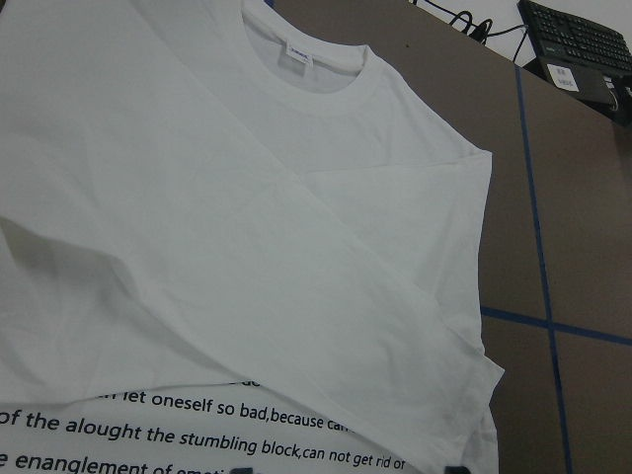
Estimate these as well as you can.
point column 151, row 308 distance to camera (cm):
32.5
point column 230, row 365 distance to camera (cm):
34.1
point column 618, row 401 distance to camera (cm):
57.6
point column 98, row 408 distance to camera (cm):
29.0
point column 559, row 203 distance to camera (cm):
64.6
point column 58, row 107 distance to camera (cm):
33.5
